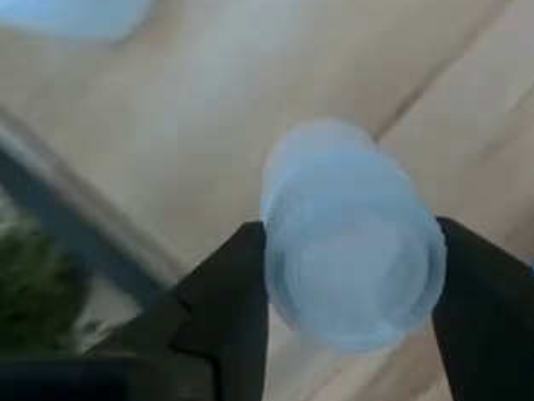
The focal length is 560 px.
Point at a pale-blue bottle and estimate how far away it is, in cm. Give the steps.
Position in the image: (348, 241)
Opposite edges: (267, 242), (440, 228)
Size in the image = sqrt((440 - 267)**2 + (242 - 228)**2) = 174 px
Physical size ~ 2.8 cm
Distance = focal length * physical size / size in the image = 560 * 2.8 / 174 = 9.0 cm
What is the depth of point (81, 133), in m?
0.178
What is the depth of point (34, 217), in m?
0.149
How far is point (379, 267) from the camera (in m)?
0.090
